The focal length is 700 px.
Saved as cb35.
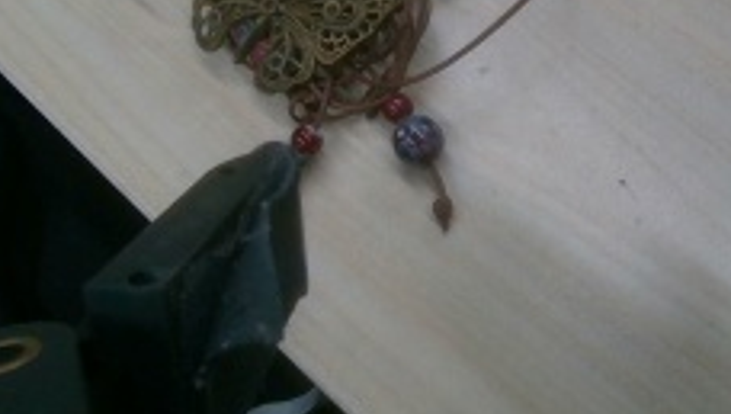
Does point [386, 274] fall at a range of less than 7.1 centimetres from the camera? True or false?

false

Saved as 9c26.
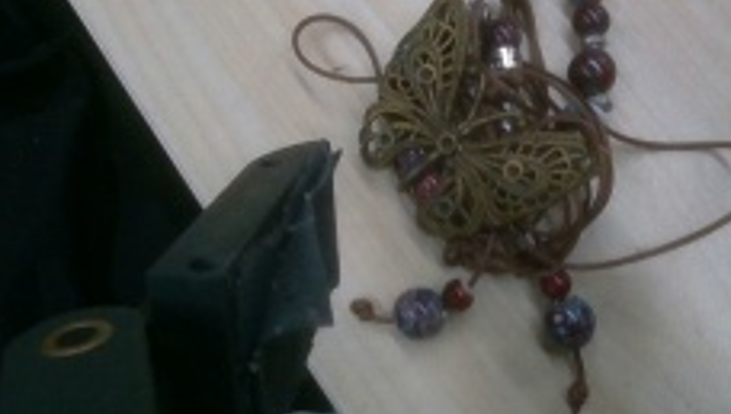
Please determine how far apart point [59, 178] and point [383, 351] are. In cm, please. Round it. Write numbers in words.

thirteen centimetres

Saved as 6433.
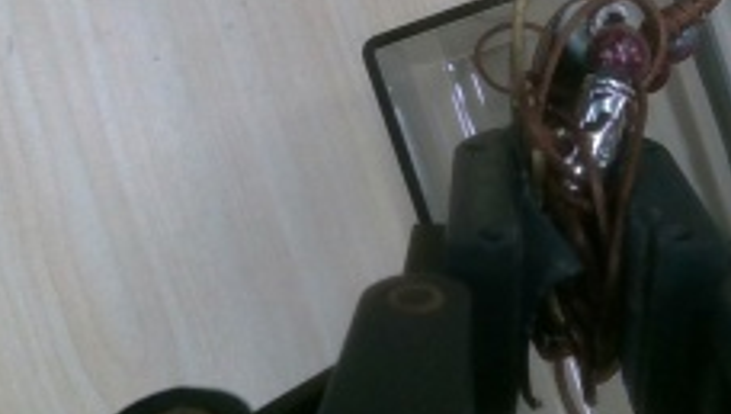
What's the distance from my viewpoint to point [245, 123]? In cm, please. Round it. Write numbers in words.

eighteen centimetres

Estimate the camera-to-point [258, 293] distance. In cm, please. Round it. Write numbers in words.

eighteen centimetres

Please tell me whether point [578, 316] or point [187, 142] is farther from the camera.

point [187, 142]

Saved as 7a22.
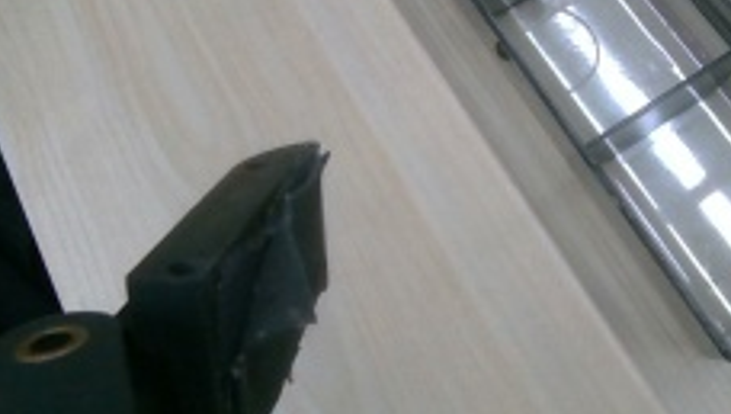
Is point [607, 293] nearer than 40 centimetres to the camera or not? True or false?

true

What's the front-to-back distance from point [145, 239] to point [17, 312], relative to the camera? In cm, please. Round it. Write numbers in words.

eleven centimetres

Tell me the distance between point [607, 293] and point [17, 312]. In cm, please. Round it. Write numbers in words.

twenty-seven centimetres

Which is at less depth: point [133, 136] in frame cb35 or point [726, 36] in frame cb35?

point [726, 36] in frame cb35

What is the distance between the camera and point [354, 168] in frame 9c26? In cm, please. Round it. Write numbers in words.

fifteen centimetres

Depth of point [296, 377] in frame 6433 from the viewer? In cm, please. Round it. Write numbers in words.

eighteen centimetres

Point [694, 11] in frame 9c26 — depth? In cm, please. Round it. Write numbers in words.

fourteen centimetres

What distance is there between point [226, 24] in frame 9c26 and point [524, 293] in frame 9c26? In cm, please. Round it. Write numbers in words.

nine centimetres

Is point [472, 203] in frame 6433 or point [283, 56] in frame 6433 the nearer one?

point [472, 203] in frame 6433

